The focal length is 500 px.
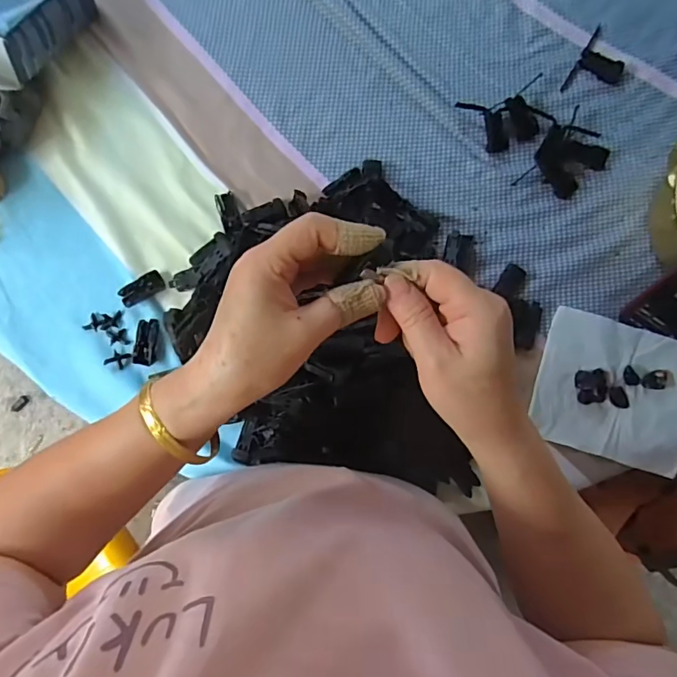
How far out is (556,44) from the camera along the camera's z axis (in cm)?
55.5

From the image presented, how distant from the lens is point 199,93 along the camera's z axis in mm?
547

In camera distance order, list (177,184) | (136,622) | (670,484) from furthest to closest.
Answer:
1. (670,484)
2. (177,184)
3. (136,622)

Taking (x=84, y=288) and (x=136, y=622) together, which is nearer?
(x=136, y=622)

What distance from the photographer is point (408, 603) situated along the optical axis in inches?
8.56

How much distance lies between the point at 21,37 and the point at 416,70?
0.399m

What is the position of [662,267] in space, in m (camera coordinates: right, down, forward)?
(0.342, -0.075, 0.527)

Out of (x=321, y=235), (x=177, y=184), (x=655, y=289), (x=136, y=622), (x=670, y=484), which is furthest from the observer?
(x=670, y=484)

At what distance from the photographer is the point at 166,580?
214 mm

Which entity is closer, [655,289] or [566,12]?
[655,289]

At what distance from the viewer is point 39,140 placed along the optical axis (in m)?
0.545

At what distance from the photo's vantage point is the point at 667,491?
0.782 metres

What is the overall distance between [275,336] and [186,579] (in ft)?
0.377

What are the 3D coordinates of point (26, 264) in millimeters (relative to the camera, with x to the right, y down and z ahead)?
(-338, -80, 540)

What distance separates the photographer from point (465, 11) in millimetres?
561

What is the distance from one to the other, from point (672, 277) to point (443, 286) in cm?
33.7

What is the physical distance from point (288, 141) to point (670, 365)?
0.462 meters

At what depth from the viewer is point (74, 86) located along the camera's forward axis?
1.808 feet

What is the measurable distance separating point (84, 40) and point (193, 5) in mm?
129

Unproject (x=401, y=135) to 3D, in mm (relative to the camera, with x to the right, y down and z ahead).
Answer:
(68, -222, 545)

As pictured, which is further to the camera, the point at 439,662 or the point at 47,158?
the point at 47,158

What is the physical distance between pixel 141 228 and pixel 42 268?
118mm

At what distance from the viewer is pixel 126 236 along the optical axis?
1.743ft
